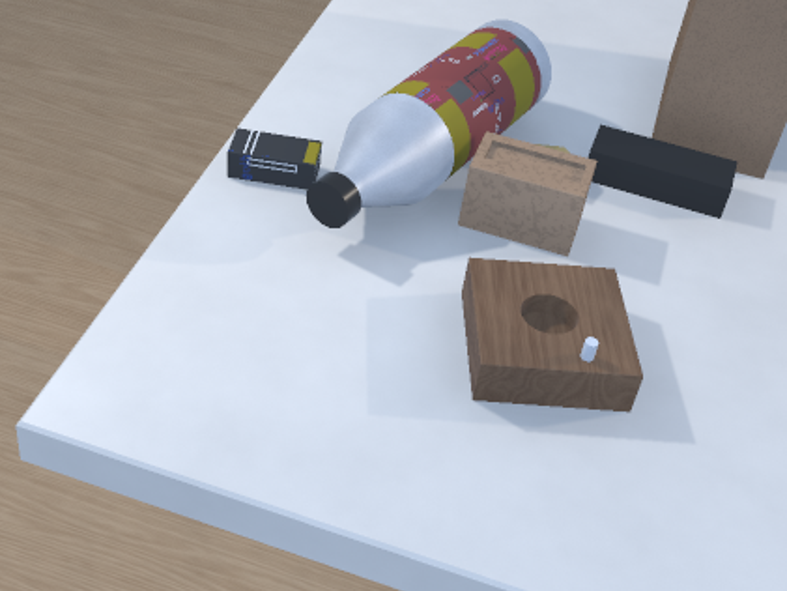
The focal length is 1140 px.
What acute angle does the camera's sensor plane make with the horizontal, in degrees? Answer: 48
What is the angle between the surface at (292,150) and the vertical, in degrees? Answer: 89
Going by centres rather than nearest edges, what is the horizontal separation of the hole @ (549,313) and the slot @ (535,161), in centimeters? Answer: 11.4
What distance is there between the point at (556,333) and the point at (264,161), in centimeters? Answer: 21.1
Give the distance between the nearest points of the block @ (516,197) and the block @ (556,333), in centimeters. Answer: 3.9
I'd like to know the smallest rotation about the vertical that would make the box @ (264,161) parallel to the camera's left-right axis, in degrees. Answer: 6
